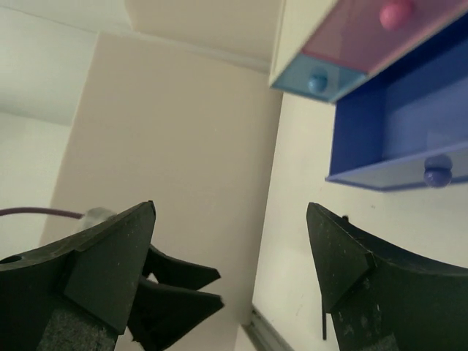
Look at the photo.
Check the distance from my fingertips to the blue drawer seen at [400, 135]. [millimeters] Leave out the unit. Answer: 267
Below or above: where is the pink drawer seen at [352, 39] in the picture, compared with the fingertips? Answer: above
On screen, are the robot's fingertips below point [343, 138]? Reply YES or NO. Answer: YES
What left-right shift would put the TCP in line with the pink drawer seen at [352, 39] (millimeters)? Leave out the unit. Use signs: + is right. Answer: 96
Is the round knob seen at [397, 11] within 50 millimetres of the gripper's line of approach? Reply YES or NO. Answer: NO
